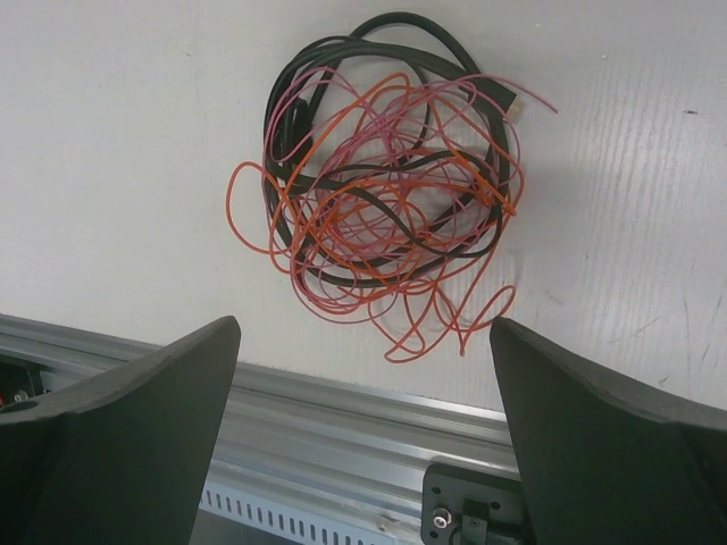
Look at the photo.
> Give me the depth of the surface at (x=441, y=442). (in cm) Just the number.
31.1
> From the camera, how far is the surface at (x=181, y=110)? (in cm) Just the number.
30.7
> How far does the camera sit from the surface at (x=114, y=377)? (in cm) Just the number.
9.2
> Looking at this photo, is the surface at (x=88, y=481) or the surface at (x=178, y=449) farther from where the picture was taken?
surface at (x=178, y=449)
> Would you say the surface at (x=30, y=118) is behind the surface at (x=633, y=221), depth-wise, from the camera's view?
Yep.
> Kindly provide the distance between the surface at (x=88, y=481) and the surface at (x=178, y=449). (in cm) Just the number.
3.4
